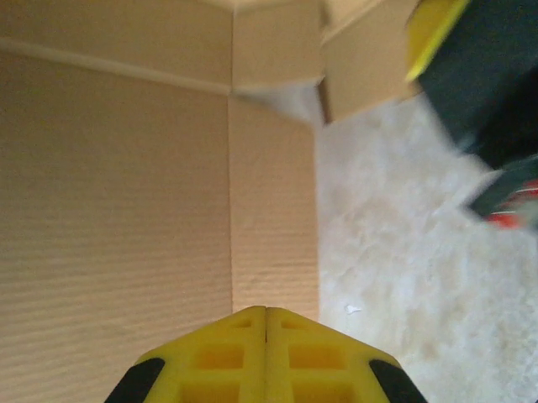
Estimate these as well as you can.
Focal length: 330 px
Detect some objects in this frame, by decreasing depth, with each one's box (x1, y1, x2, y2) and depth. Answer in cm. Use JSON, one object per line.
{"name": "brown cardboard box", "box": [0, 0, 323, 403], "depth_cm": 16.3}
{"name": "black plastic object", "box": [418, 0, 538, 169], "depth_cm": 11.7}

